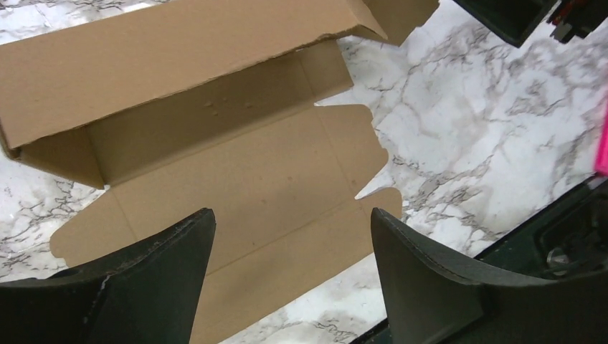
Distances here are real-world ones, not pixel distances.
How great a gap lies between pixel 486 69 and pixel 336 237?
24.5 cm

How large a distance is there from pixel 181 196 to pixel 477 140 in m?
0.291

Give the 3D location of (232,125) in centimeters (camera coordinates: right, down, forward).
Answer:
(-6.0, -4.0, 25.1)

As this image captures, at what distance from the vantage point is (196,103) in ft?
0.801

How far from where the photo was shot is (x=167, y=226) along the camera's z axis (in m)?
0.233

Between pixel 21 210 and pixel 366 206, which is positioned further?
pixel 366 206

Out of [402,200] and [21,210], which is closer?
[21,210]

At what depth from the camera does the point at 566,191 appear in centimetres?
35.4

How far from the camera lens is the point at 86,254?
0.712 ft

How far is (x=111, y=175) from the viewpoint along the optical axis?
0.735 feet

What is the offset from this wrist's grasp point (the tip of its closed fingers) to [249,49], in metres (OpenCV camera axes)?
(-0.022, -0.083, 0.008)

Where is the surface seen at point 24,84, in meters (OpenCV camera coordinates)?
(-0.122, -0.039, 0.133)

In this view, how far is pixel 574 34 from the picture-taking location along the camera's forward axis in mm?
169

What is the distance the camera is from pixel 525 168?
33.8 cm

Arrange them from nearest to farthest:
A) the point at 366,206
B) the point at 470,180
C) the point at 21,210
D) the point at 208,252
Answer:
the point at 208,252
the point at 21,210
the point at 366,206
the point at 470,180

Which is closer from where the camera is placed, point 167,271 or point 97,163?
point 167,271

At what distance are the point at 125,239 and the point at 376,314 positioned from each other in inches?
8.53

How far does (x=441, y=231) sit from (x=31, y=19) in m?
0.374

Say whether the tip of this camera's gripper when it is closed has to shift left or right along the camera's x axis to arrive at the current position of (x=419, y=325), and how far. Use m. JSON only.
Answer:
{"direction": "right", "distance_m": 0.039}

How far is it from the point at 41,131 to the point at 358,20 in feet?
0.535

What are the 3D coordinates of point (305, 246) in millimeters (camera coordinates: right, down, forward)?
(-2, 60, 262)

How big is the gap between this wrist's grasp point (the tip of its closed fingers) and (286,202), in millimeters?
111

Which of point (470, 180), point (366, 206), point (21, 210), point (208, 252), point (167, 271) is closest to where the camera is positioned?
point (167, 271)

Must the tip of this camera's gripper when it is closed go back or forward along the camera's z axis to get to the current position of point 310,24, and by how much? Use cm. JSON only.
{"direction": "forward", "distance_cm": 2.0}

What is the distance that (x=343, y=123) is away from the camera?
0.916ft

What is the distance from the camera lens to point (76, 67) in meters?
0.139

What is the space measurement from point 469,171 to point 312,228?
0.583ft
